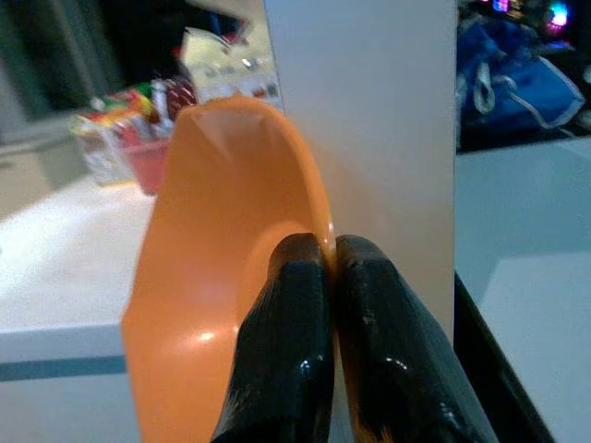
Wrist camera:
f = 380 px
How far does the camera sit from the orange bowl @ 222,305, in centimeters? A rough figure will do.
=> about 23 cm
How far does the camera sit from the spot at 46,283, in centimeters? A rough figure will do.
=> about 37 cm
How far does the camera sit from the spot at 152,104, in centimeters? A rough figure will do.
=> about 66 cm
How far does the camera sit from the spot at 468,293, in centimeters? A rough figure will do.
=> about 35 cm
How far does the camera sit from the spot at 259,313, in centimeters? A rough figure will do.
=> about 7 cm
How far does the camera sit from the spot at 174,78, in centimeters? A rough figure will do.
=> about 65 cm
